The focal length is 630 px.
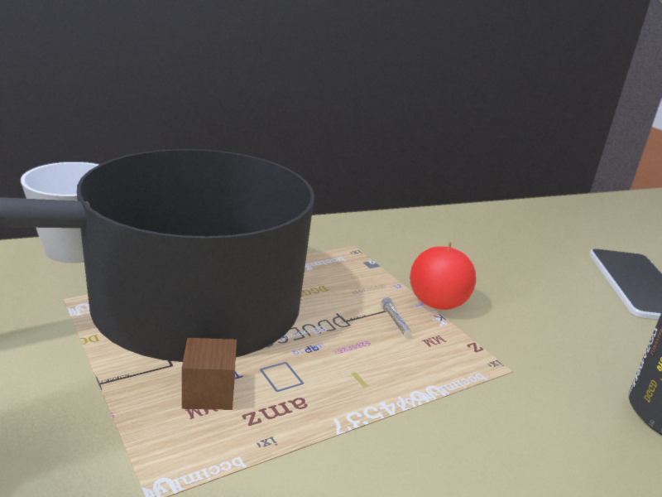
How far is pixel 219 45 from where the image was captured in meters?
0.991

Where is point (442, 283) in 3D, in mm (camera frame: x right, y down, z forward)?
(105, 33, 594)

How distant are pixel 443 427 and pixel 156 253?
0.827 ft

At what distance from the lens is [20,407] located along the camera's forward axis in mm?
447

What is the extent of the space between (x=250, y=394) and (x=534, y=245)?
18.13 inches

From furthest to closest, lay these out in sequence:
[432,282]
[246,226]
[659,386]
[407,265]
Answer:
1. [407,265]
2. [246,226]
3. [432,282]
4. [659,386]

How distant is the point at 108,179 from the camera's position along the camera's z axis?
579 mm

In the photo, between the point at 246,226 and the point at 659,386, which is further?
the point at 246,226

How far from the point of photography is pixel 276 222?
25.06 inches

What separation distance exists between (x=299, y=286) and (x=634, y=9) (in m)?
1.118

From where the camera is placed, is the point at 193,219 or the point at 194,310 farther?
the point at 193,219

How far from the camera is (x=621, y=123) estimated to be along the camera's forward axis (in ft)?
6.687

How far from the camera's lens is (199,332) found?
499 mm

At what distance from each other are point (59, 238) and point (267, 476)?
0.340 metres

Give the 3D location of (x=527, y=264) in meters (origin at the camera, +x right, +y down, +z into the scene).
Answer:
(0.233, 0.019, 0.744)

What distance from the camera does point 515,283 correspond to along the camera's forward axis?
0.698 meters

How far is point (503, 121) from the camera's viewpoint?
129.3cm
